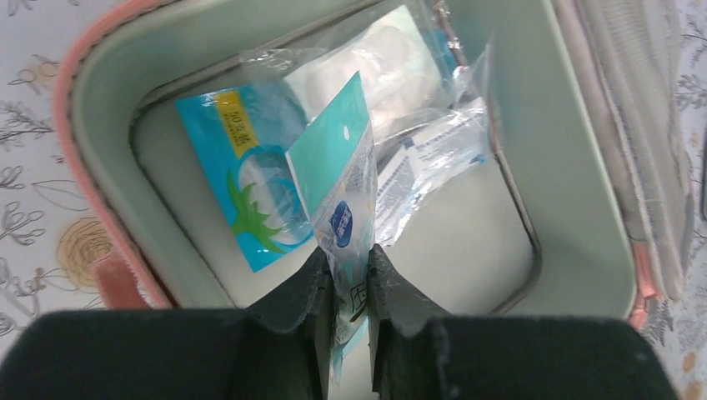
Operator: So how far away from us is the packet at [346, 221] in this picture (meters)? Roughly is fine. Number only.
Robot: 0.11
